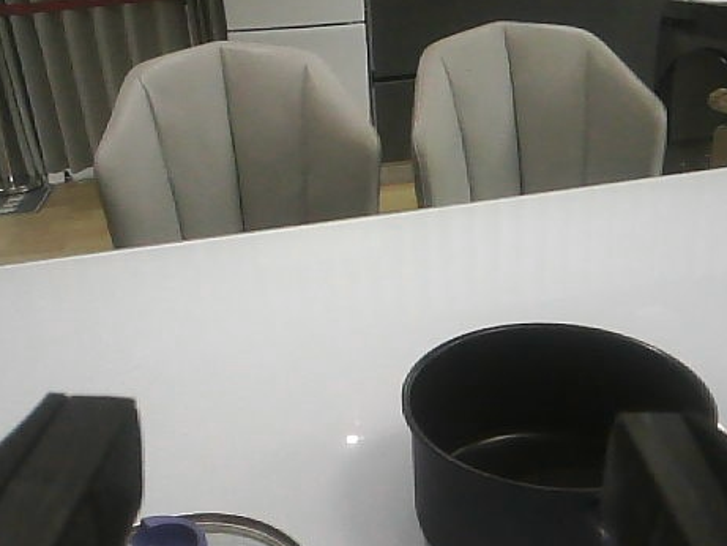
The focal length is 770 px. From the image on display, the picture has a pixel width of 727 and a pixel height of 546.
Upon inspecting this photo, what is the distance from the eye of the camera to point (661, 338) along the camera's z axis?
0.660 m

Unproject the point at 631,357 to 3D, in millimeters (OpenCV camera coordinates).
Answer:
(165, 52, 473)

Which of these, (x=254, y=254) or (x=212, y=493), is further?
(x=254, y=254)

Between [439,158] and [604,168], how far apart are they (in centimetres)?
33.1

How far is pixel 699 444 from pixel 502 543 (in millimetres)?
316

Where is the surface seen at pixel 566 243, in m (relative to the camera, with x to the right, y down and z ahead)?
(0.227, -0.033, 0.860)

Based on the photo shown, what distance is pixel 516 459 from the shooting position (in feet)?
1.679

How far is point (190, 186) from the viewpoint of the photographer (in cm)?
139.4

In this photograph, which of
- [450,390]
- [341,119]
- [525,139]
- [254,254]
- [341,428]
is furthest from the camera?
[525,139]

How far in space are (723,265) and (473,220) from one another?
29.0 cm

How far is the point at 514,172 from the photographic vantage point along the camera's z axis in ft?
4.902

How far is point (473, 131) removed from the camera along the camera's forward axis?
4.733 feet

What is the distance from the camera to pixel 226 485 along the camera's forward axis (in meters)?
0.519

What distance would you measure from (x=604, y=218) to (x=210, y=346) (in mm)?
502

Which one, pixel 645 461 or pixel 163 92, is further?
pixel 163 92

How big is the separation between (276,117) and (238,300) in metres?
0.697

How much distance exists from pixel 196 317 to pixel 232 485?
0.872 feet

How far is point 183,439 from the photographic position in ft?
1.873

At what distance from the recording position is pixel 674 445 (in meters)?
0.096

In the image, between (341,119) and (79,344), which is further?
(341,119)

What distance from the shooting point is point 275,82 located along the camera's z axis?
4.609 ft

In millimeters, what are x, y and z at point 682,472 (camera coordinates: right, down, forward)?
(38, 24, 92)

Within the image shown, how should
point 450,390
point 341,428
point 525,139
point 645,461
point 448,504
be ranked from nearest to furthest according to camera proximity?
point 645,461, point 448,504, point 450,390, point 341,428, point 525,139
